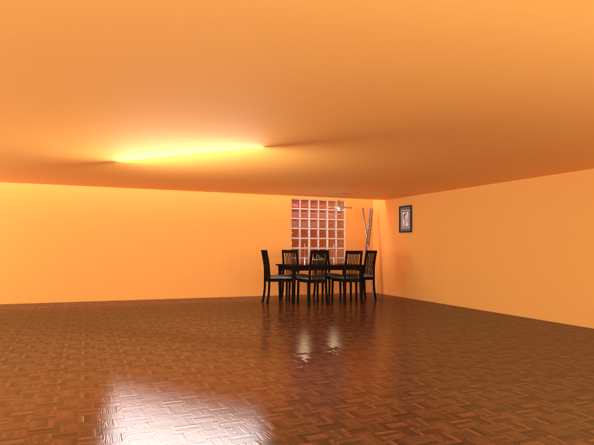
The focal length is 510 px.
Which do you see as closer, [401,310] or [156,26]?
[156,26]

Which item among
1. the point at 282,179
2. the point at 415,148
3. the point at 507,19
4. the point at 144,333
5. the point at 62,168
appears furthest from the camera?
the point at 282,179

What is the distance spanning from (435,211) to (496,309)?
1.87m

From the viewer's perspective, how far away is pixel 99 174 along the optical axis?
6.26 m

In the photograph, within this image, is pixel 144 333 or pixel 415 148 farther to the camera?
pixel 144 333

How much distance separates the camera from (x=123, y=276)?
802cm

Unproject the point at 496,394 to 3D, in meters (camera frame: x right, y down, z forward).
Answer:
(1.16, 1.00, 3.00)

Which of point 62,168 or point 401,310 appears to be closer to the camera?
point 62,168

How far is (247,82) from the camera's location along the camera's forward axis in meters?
2.70

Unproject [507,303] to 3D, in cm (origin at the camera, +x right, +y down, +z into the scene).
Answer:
(271, 104, 662)

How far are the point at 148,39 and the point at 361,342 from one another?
329cm

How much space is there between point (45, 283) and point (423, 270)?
19.0 feet

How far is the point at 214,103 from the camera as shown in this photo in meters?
3.10

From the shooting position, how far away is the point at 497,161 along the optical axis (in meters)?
5.14

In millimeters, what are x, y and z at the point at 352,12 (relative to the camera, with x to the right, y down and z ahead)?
(205, -771, 1885)

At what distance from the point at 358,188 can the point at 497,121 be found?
4088 millimetres

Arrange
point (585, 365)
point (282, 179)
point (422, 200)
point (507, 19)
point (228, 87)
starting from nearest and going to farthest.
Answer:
1. point (507, 19)
2. point (228, 87)
3. point (585, 365)
4. point (282, 179)
5. point (422, 200)

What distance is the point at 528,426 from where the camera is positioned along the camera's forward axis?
247 centimetres

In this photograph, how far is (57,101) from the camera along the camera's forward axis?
3.09 m

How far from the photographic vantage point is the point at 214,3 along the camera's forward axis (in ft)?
5.99

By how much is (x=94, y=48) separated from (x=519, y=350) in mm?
3863

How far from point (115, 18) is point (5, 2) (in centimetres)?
37

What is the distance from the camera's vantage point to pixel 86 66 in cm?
248
